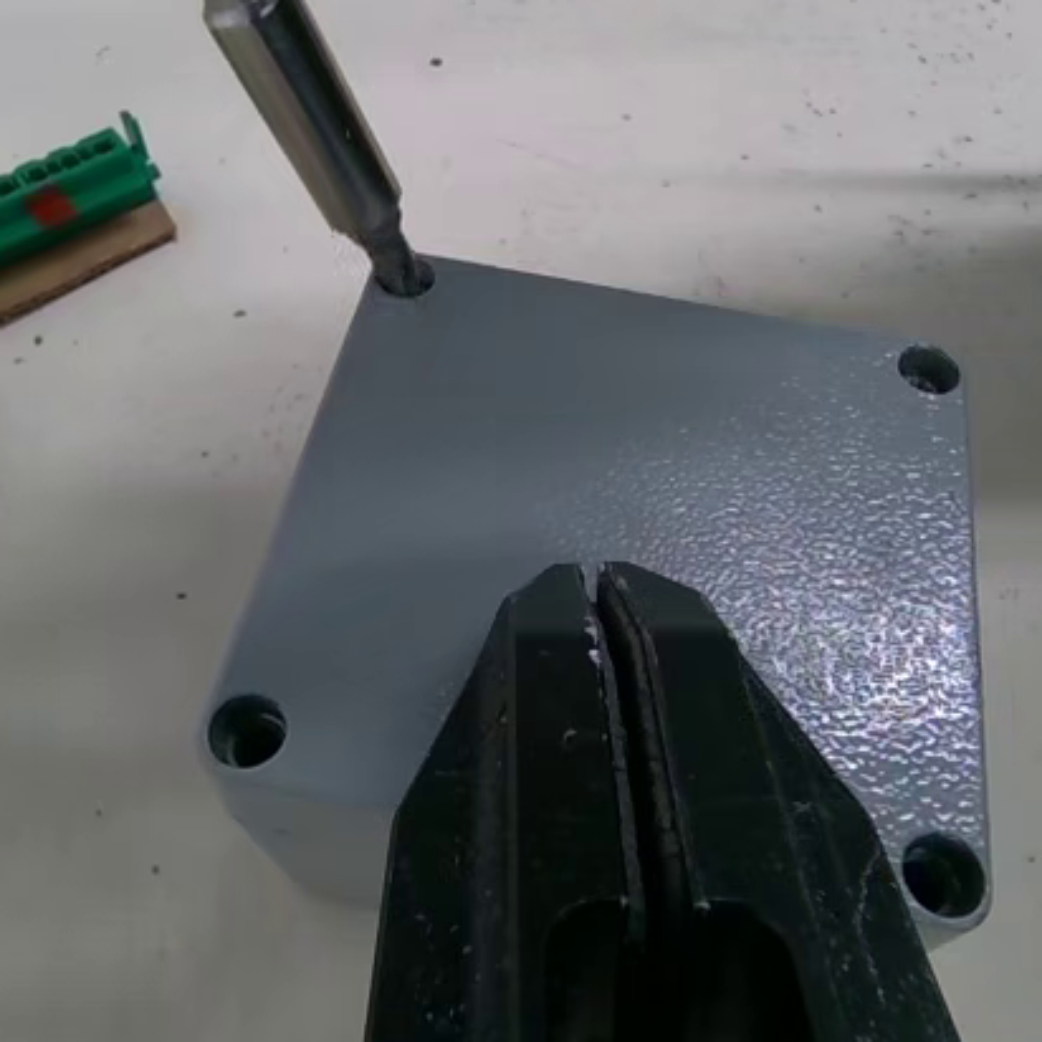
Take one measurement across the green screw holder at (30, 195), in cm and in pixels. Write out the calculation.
Physical size ~ 1.6 cm
Endpoints: (17, 167), (54, 245)
Size in the image = sqrt((54 - 17)**2 + (245 - 167)**2) = 86 px
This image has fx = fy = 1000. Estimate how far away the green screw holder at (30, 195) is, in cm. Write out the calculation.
Distance = focal length * physical size / size in the image = 1000 * 1.6 / 86 = 18.6 cm
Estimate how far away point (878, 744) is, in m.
0.096
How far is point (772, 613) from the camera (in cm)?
10.3
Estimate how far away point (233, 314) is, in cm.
19.9
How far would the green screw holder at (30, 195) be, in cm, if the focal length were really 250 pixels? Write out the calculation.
Distance = focal length * physical size / size in the image = 250 * 1.6 / 86 = 4.7 cm
